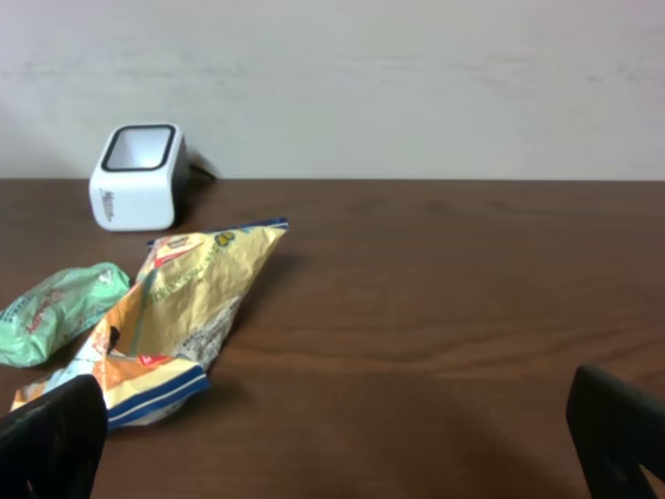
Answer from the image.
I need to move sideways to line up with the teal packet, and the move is 202 millimetres to the left.
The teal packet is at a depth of 341 millimetres.
